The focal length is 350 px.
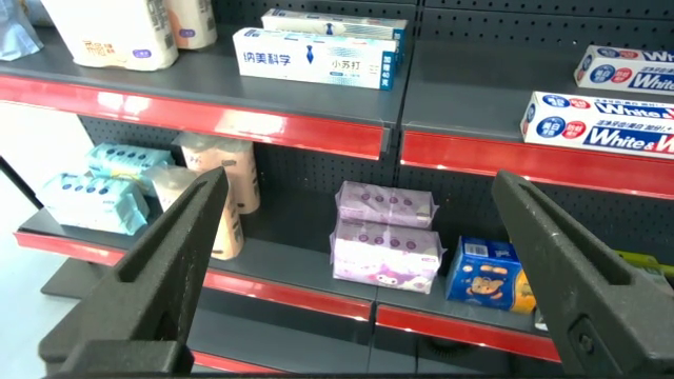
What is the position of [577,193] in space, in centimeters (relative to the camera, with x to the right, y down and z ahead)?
(53.1, -0.2, 76.2)

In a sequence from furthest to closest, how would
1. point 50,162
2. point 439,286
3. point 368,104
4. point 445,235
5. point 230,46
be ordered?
point 50,162 → point 445,235 → point 439,286 → point 230,46 → point 368,104

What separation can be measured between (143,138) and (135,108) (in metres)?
0.53

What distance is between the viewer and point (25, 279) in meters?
1.28

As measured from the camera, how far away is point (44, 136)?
3.364 ft

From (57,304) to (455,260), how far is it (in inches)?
56.86

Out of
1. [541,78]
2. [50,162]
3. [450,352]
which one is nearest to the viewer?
[541,78]

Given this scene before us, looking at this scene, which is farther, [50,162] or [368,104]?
[50,162]

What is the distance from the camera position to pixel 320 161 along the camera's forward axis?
2.838 feet

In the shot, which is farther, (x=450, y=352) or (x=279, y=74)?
(x=450, y=352)

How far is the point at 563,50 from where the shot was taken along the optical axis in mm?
577

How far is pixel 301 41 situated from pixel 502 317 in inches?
23.69

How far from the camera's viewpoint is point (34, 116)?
0.97 m

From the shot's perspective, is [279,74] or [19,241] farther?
[19,241]

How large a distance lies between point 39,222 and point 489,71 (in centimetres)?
104.8

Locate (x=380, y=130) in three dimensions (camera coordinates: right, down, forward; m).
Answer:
(0.052, -0.075, 0.409)

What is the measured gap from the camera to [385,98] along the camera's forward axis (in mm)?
453

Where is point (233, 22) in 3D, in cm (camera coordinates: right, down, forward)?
(-20.0, -33.2, 66.9)

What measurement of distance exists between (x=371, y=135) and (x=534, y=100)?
180mm

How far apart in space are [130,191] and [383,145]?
63.1cm

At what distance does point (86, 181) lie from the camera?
2.636 ft

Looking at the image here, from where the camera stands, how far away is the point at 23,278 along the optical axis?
4.190 ft

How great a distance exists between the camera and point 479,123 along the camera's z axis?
40.6cm
